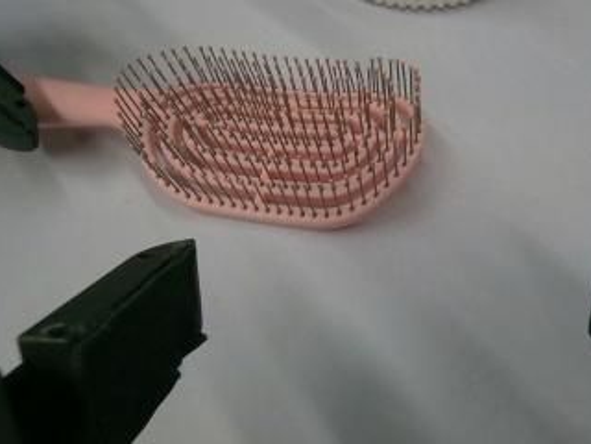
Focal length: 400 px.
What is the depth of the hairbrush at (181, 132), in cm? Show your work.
Actual size ≈ 16.5 cm
Edge pixels: (42, 123), (422, 148)
Size in the image = sqrt((422 - 42)^2 + (148 - 123)^2) = 381 px
Distance from the camera = focal length * actual size / size in the image = 400 * 16.5 / 381 = 17.3 cm
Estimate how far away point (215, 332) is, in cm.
14.0
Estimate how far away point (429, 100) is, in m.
0.187
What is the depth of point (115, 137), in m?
0.195
